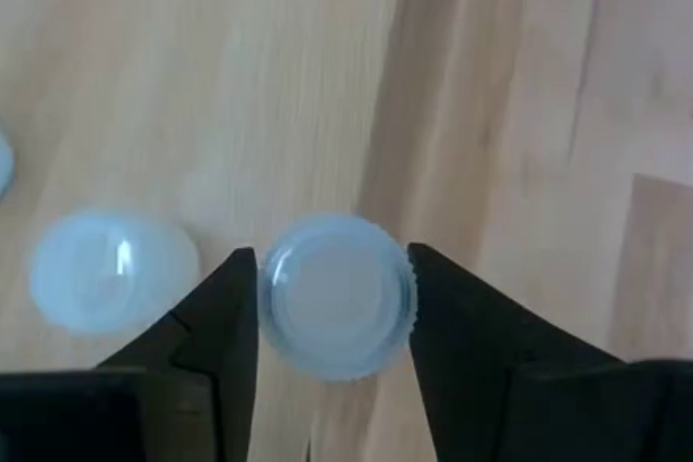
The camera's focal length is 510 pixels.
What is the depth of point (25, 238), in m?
0.189
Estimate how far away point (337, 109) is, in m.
0.189
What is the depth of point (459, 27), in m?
0.343
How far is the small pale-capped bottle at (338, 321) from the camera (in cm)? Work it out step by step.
Actual size ≈ 3.2 cm
Opposite edges: (338, 214), (338, 381)
Size in pixels = 381 - 214 = 167 px
Distance = focal length · actual size / size in pixels = 510 · 3.2 / 167 = 9.8 cm
